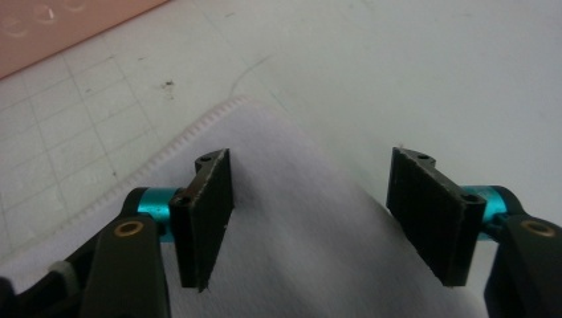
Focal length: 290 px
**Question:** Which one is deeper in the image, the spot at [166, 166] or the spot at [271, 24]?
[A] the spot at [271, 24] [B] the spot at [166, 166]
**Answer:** [A] the spot at [271, 24]

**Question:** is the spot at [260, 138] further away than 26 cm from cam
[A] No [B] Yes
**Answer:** [A] No

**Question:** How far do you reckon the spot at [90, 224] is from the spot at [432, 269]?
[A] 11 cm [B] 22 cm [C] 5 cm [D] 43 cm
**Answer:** [A] 11 cm

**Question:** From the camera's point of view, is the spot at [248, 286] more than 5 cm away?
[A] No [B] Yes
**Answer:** [B] Yes

